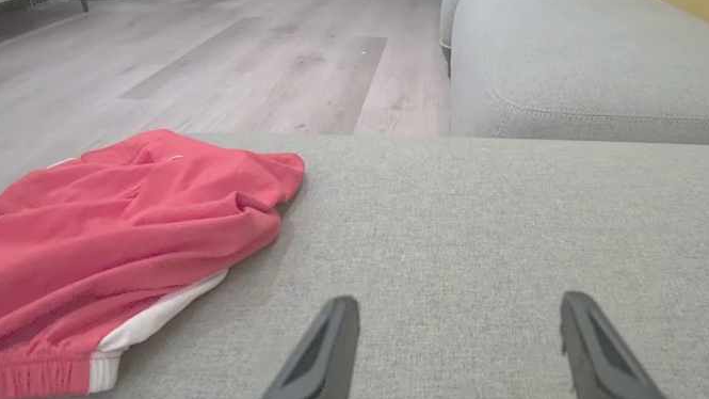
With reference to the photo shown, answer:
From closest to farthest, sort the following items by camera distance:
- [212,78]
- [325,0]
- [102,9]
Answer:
[212,78] < [102,9] < [325,0]

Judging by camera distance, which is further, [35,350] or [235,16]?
[235,16]

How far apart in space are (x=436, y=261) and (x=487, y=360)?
0.248 feet

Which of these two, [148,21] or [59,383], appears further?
[148,21]

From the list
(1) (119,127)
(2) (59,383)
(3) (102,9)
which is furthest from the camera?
(3) (102,9)

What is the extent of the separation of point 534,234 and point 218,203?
17.7cm

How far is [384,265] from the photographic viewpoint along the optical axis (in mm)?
290

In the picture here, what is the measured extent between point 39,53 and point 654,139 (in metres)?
2.297

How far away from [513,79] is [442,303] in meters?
0.551

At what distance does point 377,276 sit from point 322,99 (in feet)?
4.871

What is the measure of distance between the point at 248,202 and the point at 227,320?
0.211 feet

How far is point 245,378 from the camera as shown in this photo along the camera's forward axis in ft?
0.756

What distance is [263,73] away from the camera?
6.516 feet

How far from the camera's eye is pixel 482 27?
104.9cm

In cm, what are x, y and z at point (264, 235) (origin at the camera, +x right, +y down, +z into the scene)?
(-4.8, 2.1, 30.3)

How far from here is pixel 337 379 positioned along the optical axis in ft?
0.284

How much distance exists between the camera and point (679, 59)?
733 mm

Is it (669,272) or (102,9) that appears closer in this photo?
(669,272)

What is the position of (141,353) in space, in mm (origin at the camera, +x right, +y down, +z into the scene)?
(-96, 71, 250)

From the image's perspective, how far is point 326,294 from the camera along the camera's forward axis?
0.889ft

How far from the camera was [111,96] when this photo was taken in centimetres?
179.3

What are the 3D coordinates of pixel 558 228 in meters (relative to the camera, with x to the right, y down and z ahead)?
(0.125, 0.017, 0.306)

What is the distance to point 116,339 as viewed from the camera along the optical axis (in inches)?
9.02
